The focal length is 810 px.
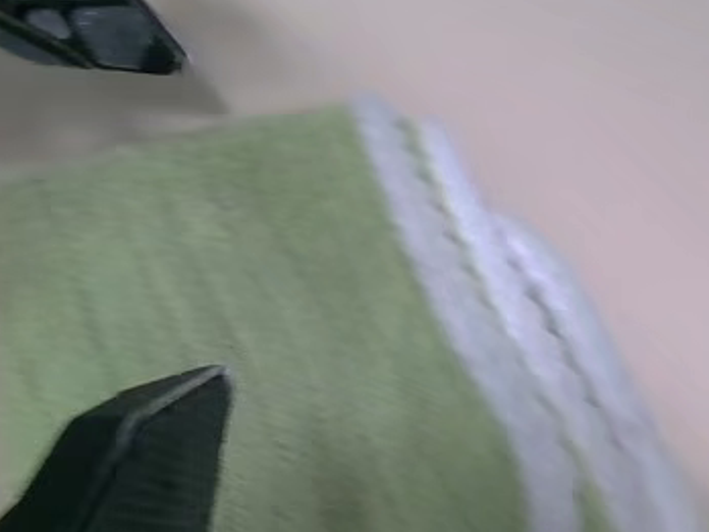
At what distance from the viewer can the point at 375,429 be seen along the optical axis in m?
0.18

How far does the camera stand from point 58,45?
22.8 centimetres

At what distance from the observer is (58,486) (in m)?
0.07

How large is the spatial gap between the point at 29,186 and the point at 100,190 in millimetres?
18

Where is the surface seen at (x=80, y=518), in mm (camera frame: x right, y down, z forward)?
(-22, 20, 65)

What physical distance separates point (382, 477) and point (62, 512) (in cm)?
10.7

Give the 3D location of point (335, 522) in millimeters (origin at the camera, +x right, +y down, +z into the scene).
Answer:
(-4, 51, 157)

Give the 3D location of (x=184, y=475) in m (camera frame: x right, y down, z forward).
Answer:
(-0.018, 0.023, 0.087)

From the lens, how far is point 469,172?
0.855ft

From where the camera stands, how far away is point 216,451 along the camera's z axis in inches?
3.93

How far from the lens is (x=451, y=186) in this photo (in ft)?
0.82

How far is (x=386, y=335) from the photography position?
198mm

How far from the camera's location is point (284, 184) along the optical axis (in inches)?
9.25

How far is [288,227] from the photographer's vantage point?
0.730 feet
